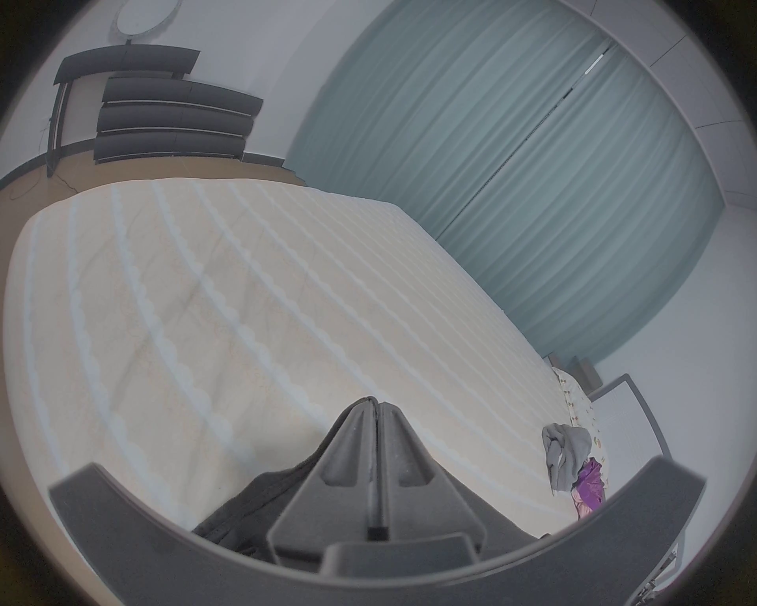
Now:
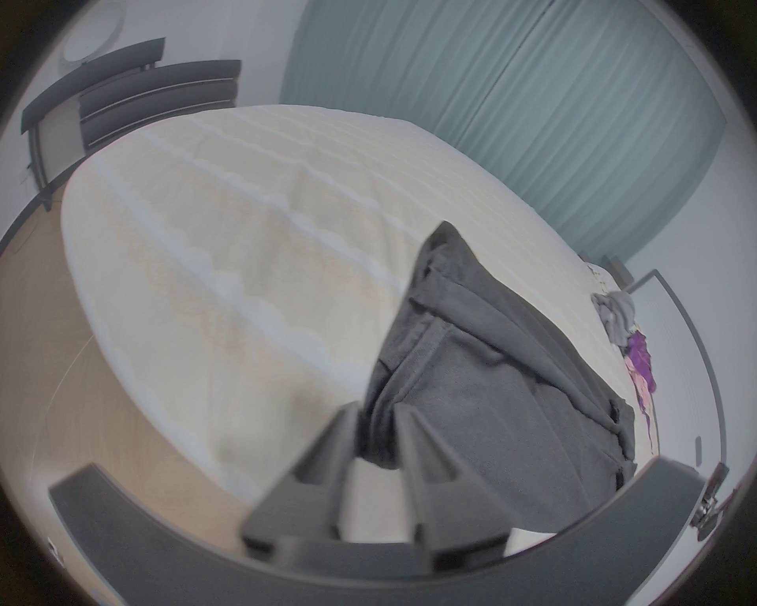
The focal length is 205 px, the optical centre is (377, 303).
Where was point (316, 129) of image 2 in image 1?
[230, 235]
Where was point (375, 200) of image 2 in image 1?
[210, 391]
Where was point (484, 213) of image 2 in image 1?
[406, 367]
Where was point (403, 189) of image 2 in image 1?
[273, 358]
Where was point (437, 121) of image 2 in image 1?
[425, 207]
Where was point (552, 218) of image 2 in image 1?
[523, 318]
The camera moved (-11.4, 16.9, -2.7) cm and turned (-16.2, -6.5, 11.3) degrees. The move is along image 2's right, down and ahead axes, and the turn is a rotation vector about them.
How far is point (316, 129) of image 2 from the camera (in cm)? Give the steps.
Same point in image 1: (230, 235)
Lens distortion: too large to triangulate
Estimated depth ≈ 28.5 cm
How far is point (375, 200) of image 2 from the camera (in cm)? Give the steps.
Same point in image 1: (210, 391)
Lens distortion: too large to triangulate
Estimated depth ≈ 20.3 cm
